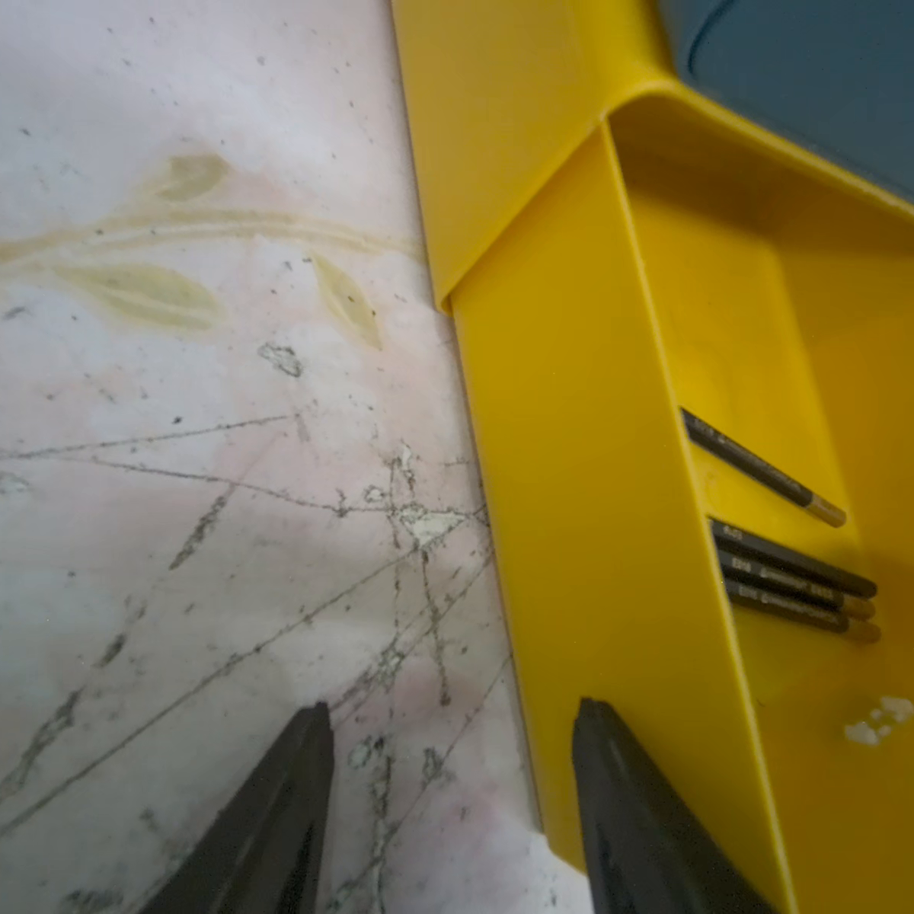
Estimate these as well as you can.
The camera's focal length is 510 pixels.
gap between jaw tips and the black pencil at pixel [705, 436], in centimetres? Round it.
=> 12 cm.
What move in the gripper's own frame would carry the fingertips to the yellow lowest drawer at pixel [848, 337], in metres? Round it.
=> 0.16 m right / 0.03 m up / 0.14 m forward.
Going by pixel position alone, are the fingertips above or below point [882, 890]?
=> Above.
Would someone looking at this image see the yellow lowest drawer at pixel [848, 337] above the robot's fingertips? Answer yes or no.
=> Yes.
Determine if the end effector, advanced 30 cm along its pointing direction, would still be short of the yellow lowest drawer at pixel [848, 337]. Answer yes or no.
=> No.
